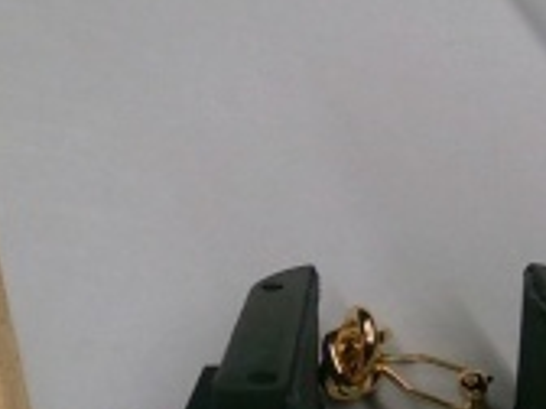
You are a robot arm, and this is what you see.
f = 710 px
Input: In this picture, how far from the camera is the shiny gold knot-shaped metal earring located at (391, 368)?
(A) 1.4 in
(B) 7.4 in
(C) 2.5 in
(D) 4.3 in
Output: D
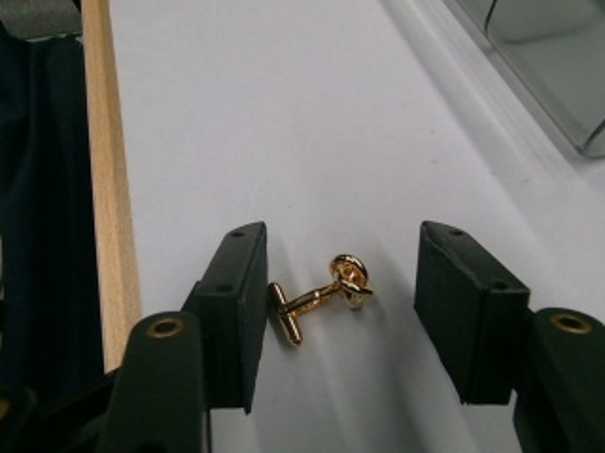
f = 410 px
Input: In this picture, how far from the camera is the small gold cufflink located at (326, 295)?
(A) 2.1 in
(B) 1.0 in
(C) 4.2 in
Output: C
